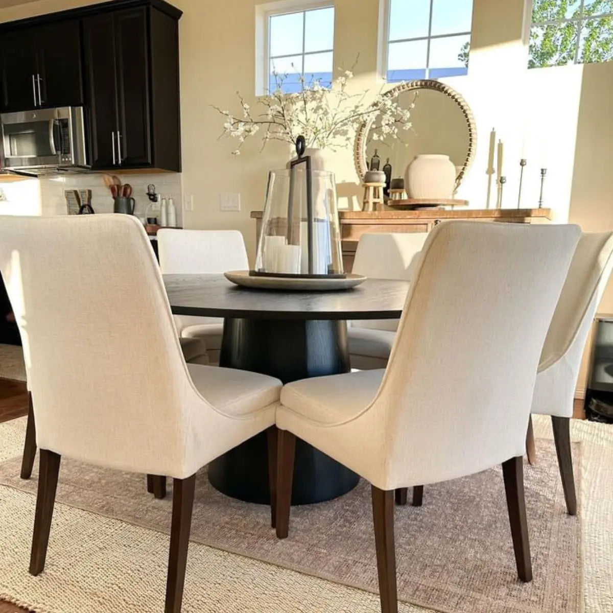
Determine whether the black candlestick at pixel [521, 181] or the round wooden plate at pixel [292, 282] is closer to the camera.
the round wooden plate
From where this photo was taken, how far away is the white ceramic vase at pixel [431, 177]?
328 cm
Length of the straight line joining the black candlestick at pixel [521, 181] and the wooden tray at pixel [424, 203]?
45 cm
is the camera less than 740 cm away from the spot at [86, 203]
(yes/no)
yes
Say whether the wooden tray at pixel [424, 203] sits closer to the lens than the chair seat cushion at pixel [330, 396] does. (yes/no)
no
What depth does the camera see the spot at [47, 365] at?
195 cm
